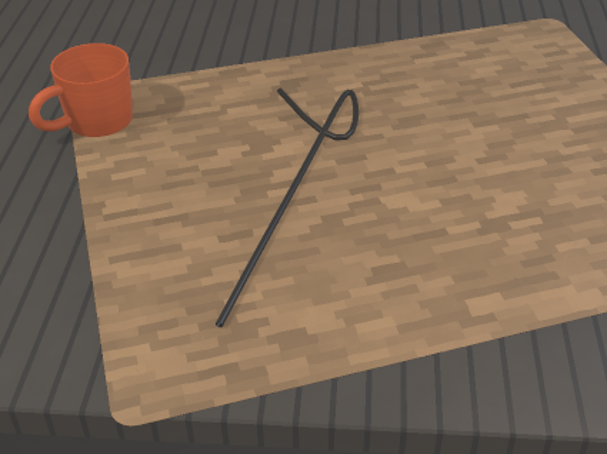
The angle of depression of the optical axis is 42°.
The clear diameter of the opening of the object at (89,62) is 6.8 cm.
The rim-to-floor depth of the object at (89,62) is 6.0 cm.
